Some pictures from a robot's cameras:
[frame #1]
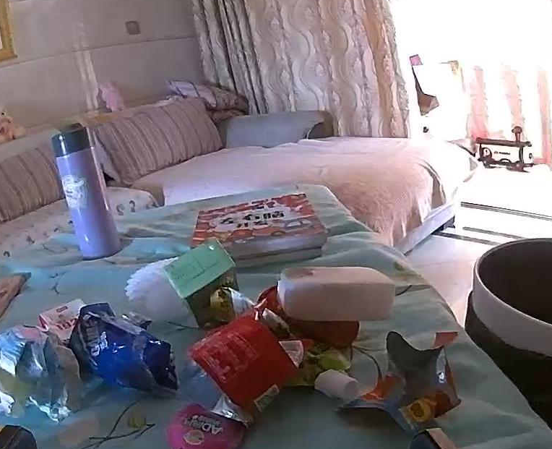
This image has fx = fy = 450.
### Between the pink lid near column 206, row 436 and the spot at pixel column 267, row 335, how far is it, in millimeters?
66

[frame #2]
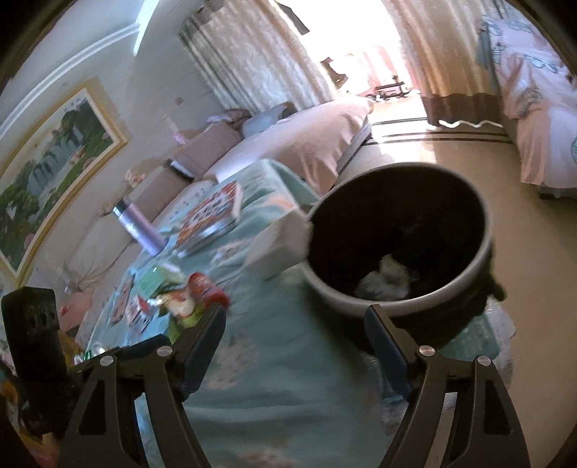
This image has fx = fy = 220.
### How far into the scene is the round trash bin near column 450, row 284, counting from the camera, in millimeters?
110

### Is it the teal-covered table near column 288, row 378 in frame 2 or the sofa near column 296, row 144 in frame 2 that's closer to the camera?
teal-covered table

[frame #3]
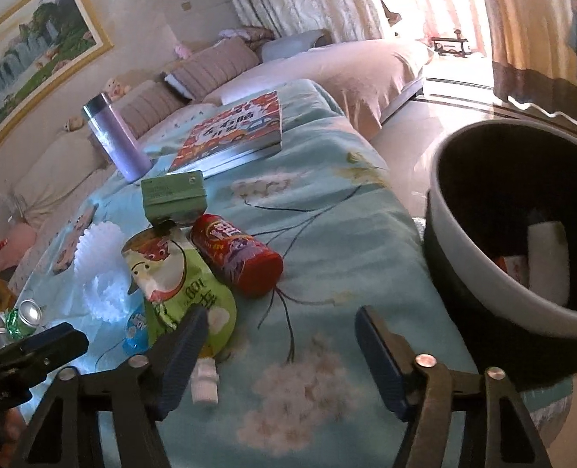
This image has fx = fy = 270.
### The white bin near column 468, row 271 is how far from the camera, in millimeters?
106

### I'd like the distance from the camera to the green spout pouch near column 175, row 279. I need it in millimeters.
143

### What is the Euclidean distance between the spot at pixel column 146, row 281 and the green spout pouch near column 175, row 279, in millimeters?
19

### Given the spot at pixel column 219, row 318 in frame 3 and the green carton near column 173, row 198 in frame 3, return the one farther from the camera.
green carton near column 173, row 198 in frame 3

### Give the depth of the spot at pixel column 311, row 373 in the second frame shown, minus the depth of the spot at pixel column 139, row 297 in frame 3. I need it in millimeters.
-39

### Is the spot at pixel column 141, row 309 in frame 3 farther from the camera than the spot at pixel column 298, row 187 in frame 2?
nope

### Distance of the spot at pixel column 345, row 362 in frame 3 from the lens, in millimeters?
112

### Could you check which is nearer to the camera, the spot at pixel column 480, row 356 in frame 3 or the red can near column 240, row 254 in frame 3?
spot at pixel column 480, row 356 in frame 3

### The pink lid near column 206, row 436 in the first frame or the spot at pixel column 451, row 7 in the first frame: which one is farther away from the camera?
spot at pixel column 451, row 7 in the first frame

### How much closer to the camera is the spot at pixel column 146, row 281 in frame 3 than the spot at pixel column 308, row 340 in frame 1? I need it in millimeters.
145

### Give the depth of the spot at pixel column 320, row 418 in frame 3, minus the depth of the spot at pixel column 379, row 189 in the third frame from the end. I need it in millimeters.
-1186

